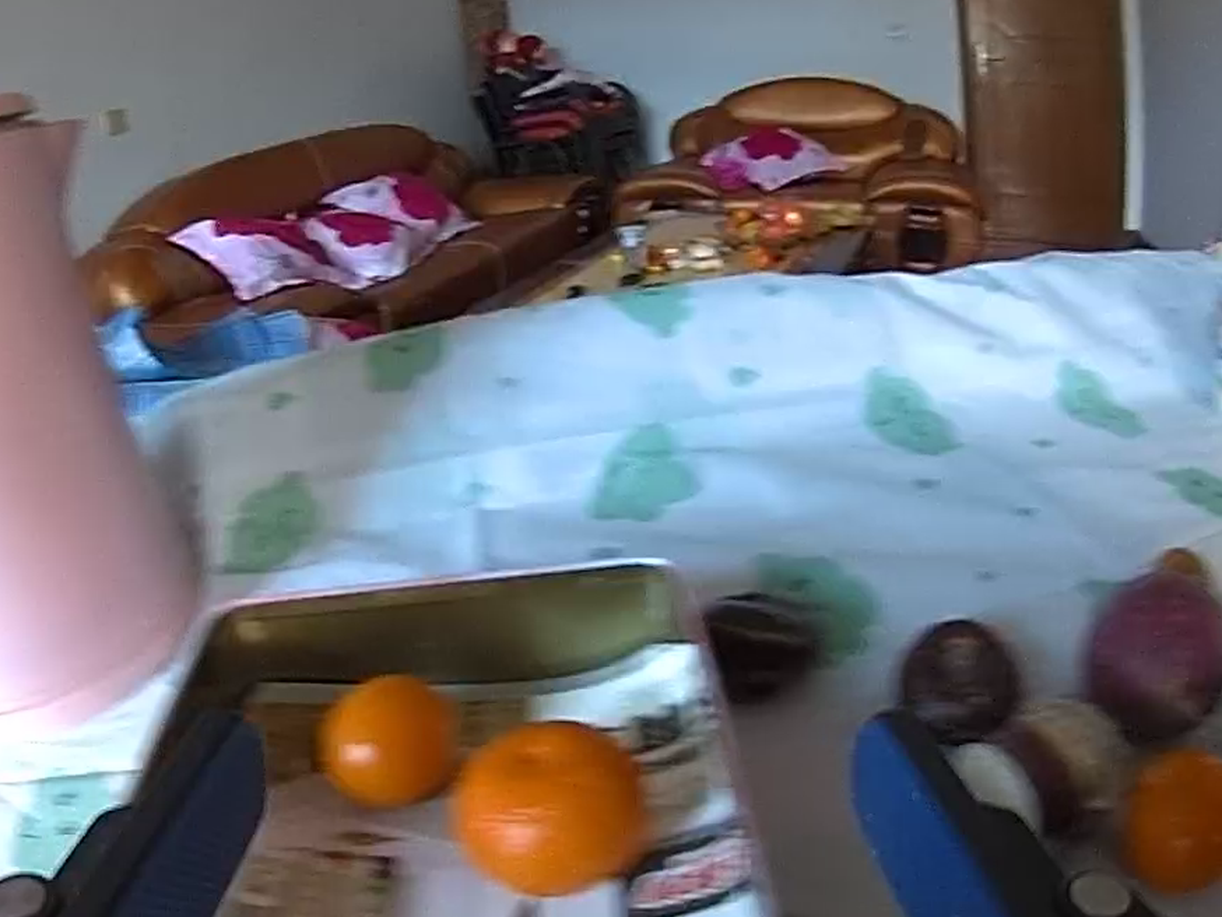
> Should a gripper that must stay clear of the purple fruit at x=1156, y=657 avoid moving right from the tall pink kettle at x=0, y=512, as seen by the camera?
Yes.
> For an arm entering from the right edge of the camera's view, which of the small orange at x=551, y=815 or the purple fruit at x=1156, y=657 is first in line?
The purple fruit.
> If the photo were rotated 180 degrees, would the tall pink kettle at x=0, y=512 be to the right or left of the small orange at x=551, y=815?
Right.
